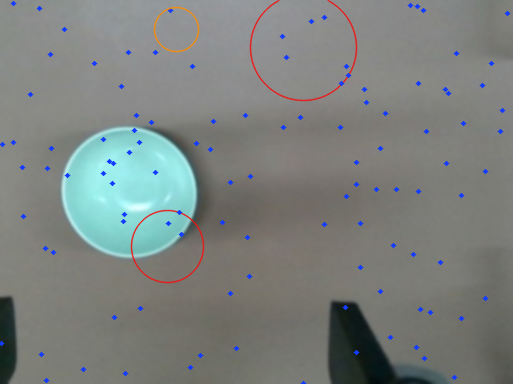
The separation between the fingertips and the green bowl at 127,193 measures 0.42 metres.
